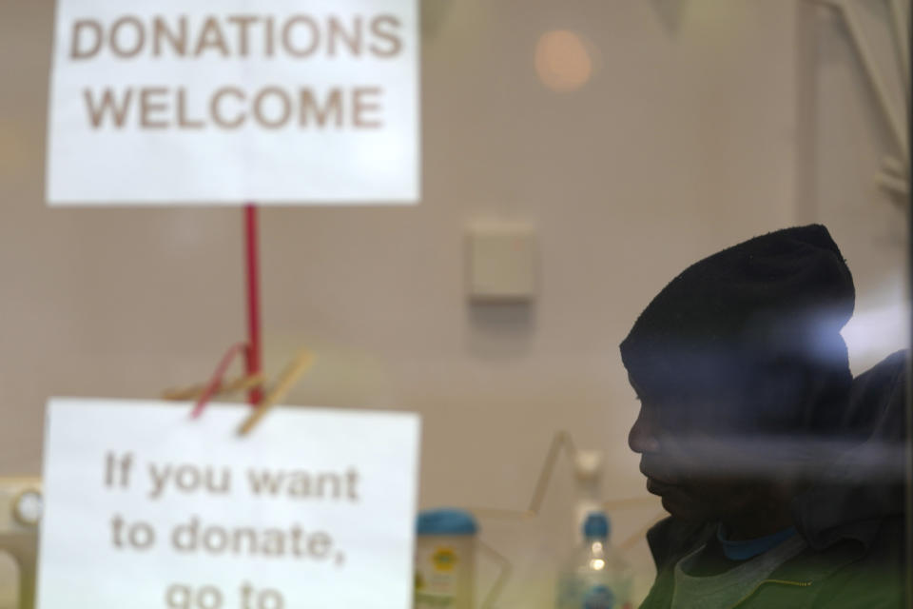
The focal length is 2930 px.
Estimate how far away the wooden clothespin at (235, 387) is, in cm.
227.0
